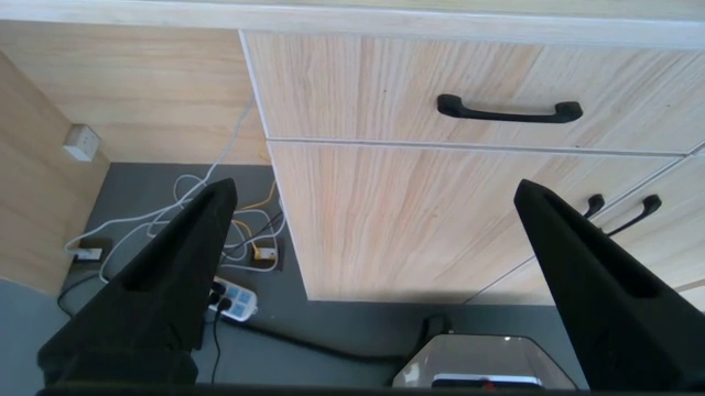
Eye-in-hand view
Prompt: Which of the two, the spot at (x=65, y=43) or the spot at (x=577, y=315), is further from the camera?
A: the spot at (x=577, y=315) B: the spot at (x=65, y=43)
Response: B

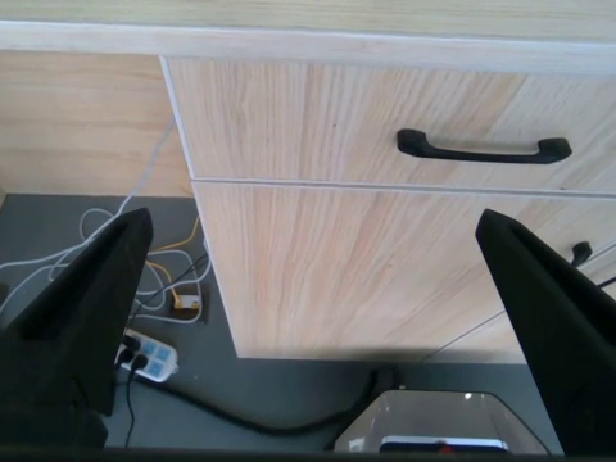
Prompt: Which of the two, the spot at (x=71, y=131) or the spot at (x=203, y=182), is further from the camera?
A: the spot at (x=203, y=182) B: the spot at (x=71, y=131)
Response: B

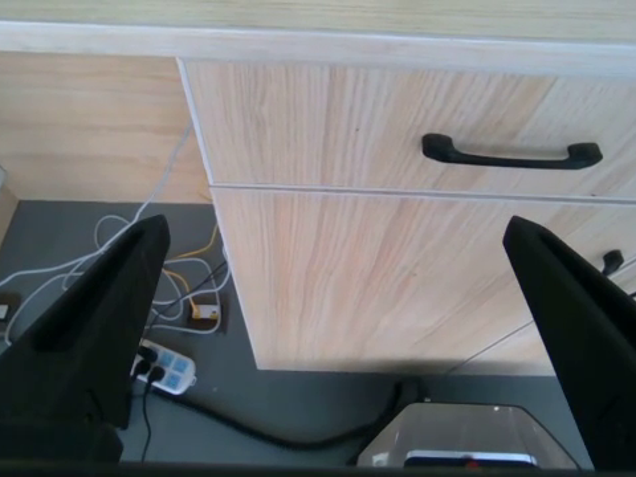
Prompt: Which of the two, the spot at (x=616, y=45) or the spot at (x=73, y=256), is further from the camera?
A: the spot at (x=73, y=256) B: the spot at (x=616, y=45)
Response: A

